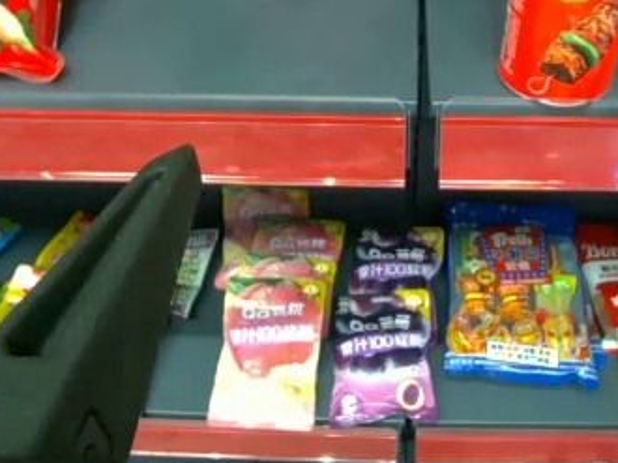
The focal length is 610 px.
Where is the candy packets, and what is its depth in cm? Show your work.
Location: (525, 291)
Endpoints: (453, 292), (585, 297)
Apparent span = sqrt((585 - 453)**2 + (297 - 292)**2) = 132 px
Real span ~ 15.1 cm
Depth = focal length * real span / apparent span = 610 * 15.1 / 132 = 69.8 cm
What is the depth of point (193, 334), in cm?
68.4
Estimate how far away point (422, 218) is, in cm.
77.9
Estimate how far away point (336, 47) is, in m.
0.360
